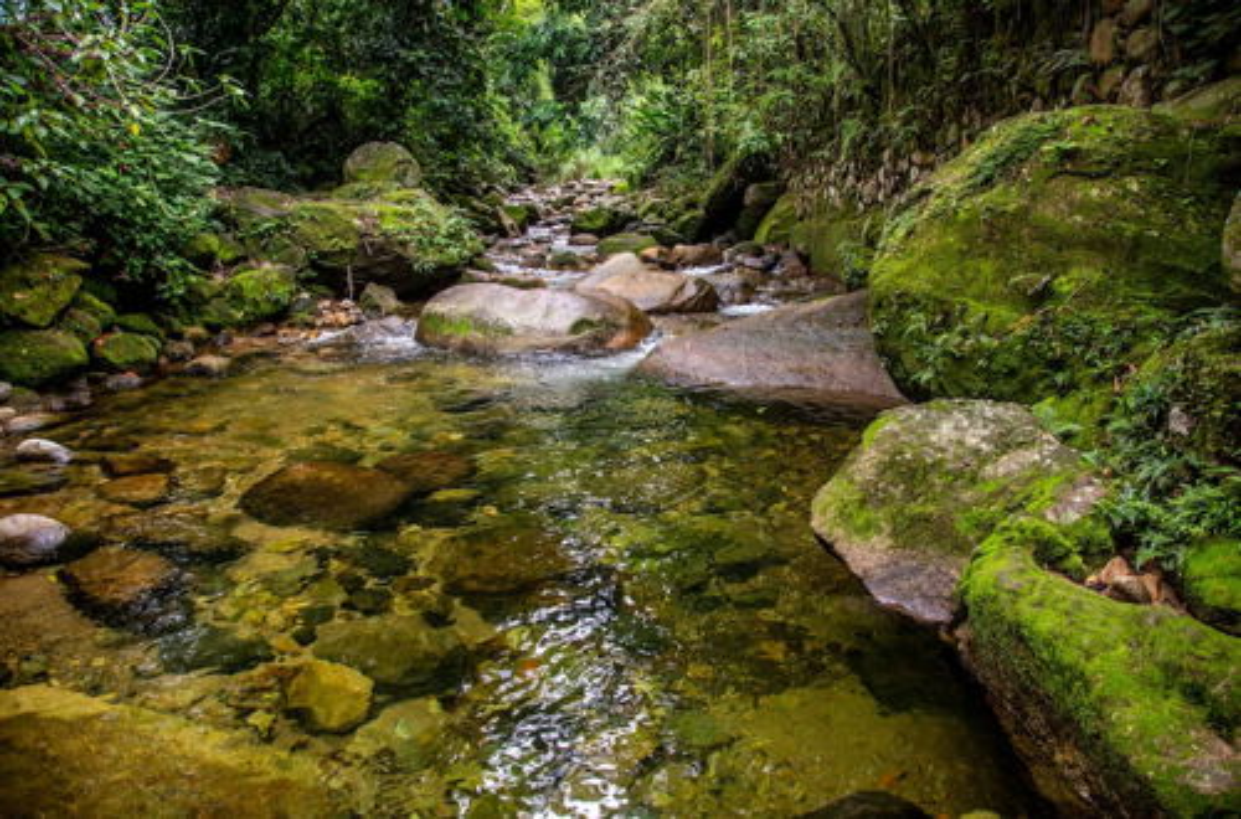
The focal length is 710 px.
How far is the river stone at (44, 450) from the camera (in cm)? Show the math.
Endpoints: (15, 446), (73, 454)
Actual size ≈ 36.8 cm
Size in pixels = sqrt((73 - 15)^2 + (454 - 446)^2) = 59 px
Distance from the camera = focal length * actual size / size in pixels = 710 * 36.8 / 59 = 442.8 cm
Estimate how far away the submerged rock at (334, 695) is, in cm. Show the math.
Endpoints: (284, 695), (373, 695)
Actual size ≈ 30.4 cm
Size in pixels = 373 - 284 = 89 px
Distance from the camera = focal length * actual size / size in pixels = 710 * 30.4 / 89 = 242.5 cm
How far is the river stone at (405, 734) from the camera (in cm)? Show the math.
Endpoints: (350, 737), (447, 737)
Actual size ≈ 30.4 cm
Size in pixels = 447 - 350 = 97 px
Distance from the camera = focal length * actual size / size in pixels = 710 * 30.4 / 97 = 222.5 cm
